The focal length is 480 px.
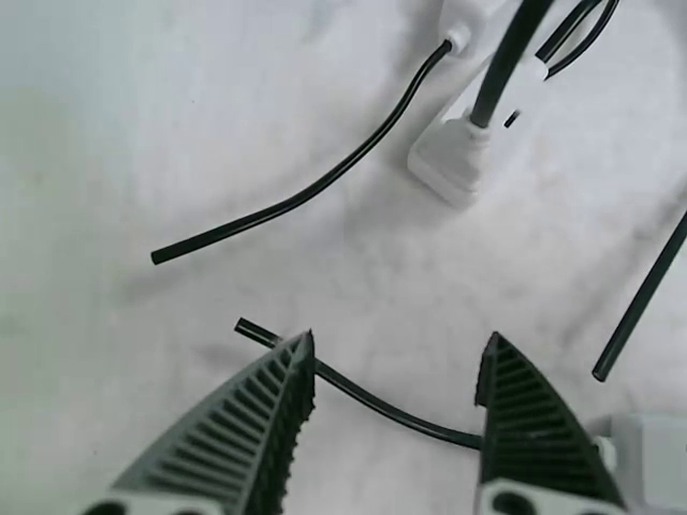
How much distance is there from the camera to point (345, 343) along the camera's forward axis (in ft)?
0.553

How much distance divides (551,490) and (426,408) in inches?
3.51

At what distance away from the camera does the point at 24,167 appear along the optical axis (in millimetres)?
178

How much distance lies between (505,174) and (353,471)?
119 millimetres

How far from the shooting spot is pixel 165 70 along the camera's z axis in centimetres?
18.7

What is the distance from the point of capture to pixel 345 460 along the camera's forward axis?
0.531ft

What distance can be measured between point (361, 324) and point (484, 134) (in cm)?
7.5

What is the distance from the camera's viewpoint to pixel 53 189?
17.7 centimetres

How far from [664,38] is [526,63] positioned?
0.078m

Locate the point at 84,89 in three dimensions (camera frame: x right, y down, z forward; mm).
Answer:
(-99, -64, 185)

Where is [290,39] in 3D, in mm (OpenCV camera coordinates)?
(-21, -86, 190)

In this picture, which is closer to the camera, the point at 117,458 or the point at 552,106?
the point at 117,458

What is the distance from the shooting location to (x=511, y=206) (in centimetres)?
17.9

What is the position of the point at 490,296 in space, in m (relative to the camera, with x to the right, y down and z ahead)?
(0.052, 0.014, 0.173)

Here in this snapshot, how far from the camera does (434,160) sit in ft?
0.526

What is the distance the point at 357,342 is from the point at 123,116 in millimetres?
121

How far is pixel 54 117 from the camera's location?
0.598 feet

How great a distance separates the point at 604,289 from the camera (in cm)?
17.5

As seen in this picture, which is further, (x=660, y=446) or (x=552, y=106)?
(x=552, y=106)

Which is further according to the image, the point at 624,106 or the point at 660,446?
the point at 624,106

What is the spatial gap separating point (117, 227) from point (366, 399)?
10.7cm
